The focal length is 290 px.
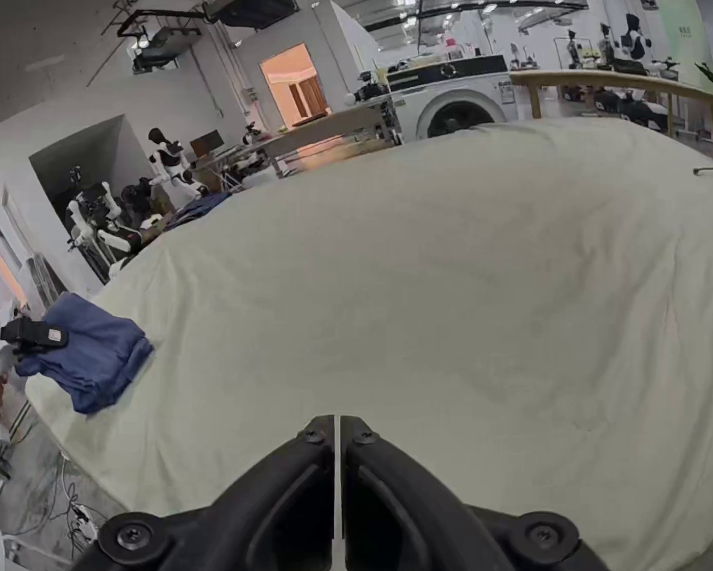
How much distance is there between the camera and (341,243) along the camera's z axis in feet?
1.430

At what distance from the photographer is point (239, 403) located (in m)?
0.245

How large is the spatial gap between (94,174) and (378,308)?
6.628m

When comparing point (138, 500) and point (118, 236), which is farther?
point (118, 236)

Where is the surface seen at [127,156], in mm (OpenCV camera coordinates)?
(-3964, -2311, 3677)

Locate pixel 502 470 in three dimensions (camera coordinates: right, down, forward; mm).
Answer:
(92, 113, 142)

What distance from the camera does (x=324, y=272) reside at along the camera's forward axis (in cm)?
38.4

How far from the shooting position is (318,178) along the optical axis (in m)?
0.867

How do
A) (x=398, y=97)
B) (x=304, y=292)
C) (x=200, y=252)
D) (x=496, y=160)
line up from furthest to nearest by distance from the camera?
(x=398, y=97) > (x=200, y=252) > (x=496, y=160) > (x=304, y=292)

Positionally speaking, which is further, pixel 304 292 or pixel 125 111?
pixel 125 111

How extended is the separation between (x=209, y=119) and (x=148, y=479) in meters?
6.598

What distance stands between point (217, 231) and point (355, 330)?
0.631m

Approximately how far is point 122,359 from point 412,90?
4.694ft

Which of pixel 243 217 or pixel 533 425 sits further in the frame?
pixel 243 217

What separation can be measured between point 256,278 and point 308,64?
21.797 feet

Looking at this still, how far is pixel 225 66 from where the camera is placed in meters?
4.429

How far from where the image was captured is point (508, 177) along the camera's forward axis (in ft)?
1.502

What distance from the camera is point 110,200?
2309 millimetres

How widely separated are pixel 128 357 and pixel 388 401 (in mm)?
377

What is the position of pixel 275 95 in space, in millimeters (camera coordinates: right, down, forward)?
(-1725, -4210, 5357)

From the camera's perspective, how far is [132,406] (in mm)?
275

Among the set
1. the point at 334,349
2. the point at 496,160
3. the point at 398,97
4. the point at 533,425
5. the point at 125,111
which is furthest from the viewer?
the point at 125,111

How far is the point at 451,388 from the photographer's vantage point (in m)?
0.201
